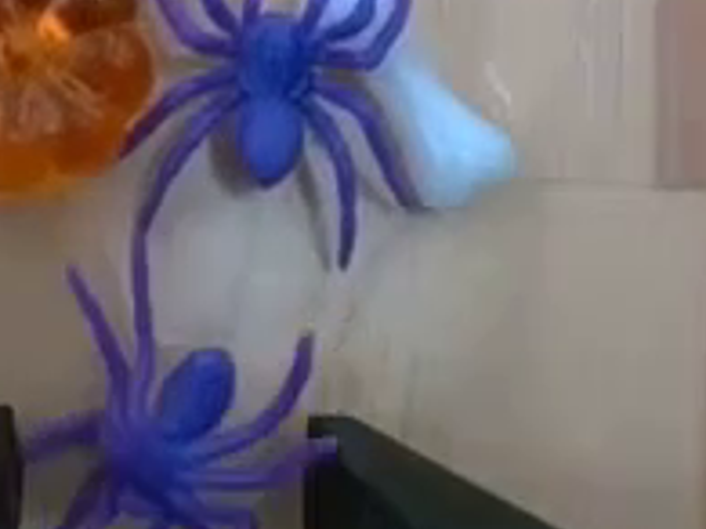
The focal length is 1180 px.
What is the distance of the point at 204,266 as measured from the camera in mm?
111

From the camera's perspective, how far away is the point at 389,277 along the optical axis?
0.116 meters

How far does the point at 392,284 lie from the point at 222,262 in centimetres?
1.6

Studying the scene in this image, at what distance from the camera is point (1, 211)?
0.105 metres

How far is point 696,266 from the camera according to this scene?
125 mm

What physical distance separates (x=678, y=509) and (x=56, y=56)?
0.074 meters

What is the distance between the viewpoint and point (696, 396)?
0.125m

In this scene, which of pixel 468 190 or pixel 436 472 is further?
pixel 468 190

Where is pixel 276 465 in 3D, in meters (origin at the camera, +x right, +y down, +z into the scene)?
(-0.007, 0.019, 0.112)

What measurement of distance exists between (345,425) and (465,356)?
0.017 metres

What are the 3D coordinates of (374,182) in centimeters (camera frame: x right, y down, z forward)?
(0.2, -0.8, 11.5)

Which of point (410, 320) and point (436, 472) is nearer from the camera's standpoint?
point (436, 472)

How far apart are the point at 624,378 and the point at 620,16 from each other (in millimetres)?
35

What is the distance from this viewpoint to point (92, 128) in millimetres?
102

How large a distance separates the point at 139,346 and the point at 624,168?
0.165ft

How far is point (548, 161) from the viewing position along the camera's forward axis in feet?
0.396

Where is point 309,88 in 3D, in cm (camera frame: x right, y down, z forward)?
(-0.4, -1.6, 11.2)

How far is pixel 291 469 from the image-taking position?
0.370 ft

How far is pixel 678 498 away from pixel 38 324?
6.4 centimetres

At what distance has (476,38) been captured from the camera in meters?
0.119
